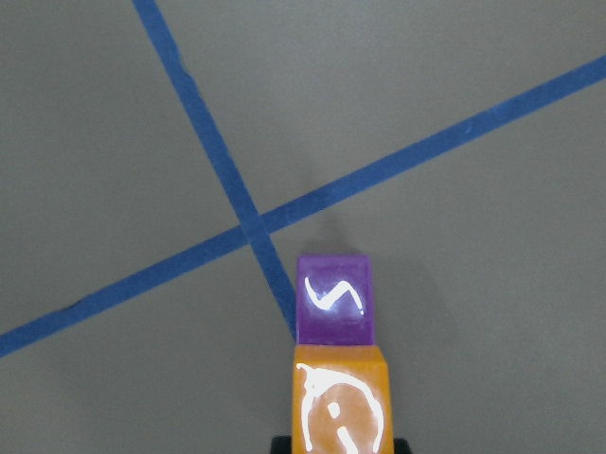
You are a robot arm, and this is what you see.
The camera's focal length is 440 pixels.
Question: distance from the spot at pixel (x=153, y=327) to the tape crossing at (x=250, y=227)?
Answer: 6.6cm

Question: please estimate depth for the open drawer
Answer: not in the image

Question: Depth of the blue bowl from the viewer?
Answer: blue bowl not visible

